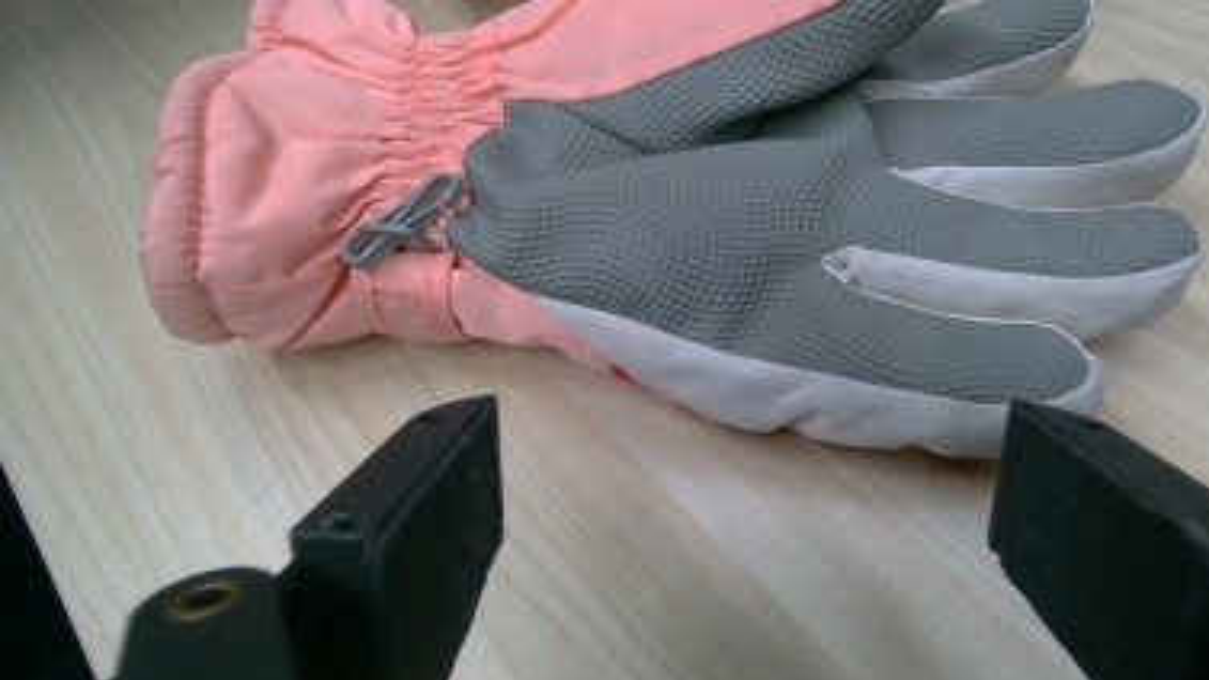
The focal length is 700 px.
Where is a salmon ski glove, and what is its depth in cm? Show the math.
Pixel: (610, 181)
Endpoints: (145, 227), (1188, 227)
Apparent size = 1188 - 145 = 1043 px
Physical size ≈ 19.2 cm
Distance from the camera = focal length × physical size / apparent size = 700 × 19.2 / 1043 = 12.9 cm
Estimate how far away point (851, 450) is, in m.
0.144
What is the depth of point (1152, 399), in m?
0.143
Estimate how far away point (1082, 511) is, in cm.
7.6
